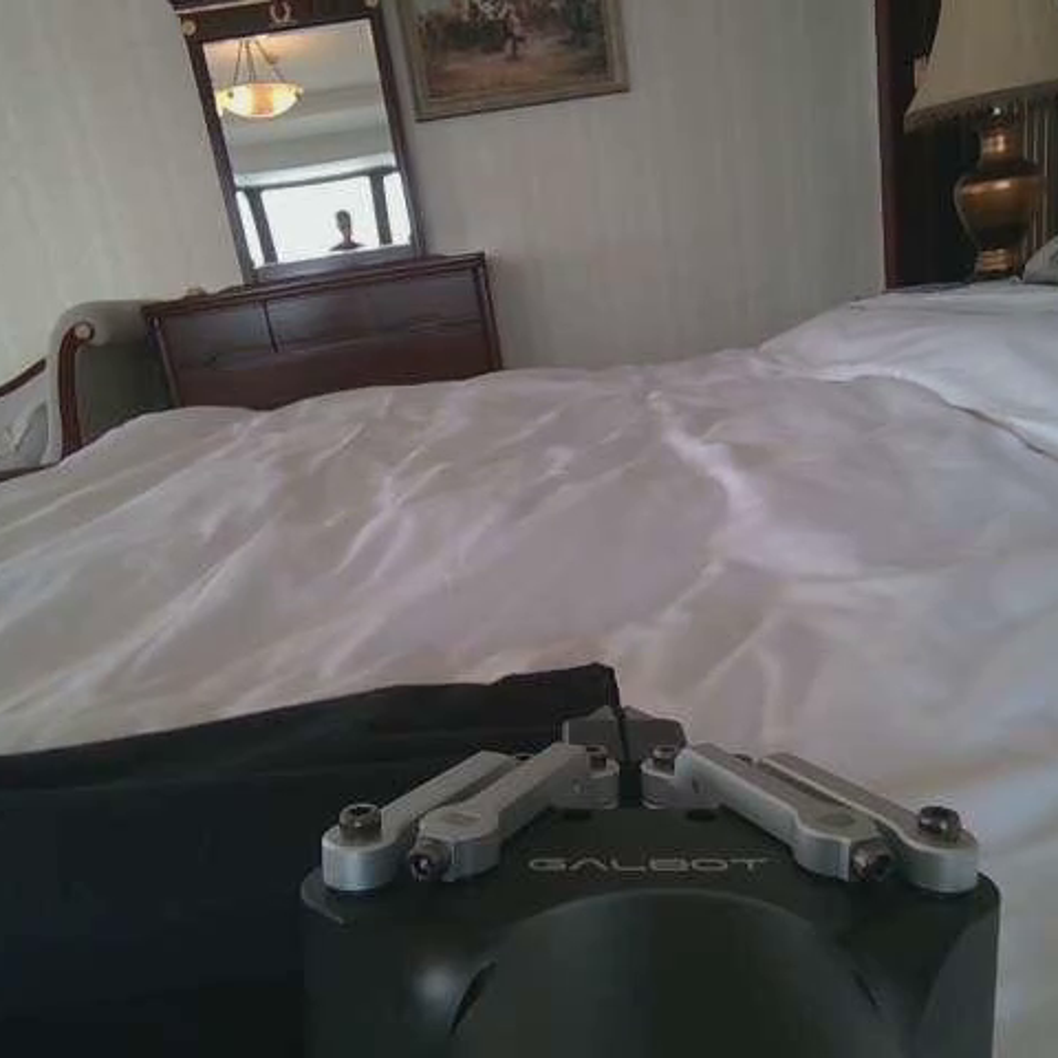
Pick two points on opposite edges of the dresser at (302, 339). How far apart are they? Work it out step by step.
True size: about 112.8 cm
Endpoints: (164, 361), (493, 310)
Size in pixels = sqrt((493 - 164)^2 + (361 - 310)^2) = 333 px
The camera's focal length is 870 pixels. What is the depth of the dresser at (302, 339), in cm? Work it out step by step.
Depth = focal length * true size / size in pixels = 870 * 112.8 / 333 = 294.7 cm
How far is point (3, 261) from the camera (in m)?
3.228
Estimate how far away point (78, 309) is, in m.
2.651
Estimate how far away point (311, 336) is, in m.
2.922
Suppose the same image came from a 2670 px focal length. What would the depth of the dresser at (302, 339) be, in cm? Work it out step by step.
Depth = focal length * true size / size in pixels = 2670 * 112.8 / 333 = 904.4 cm
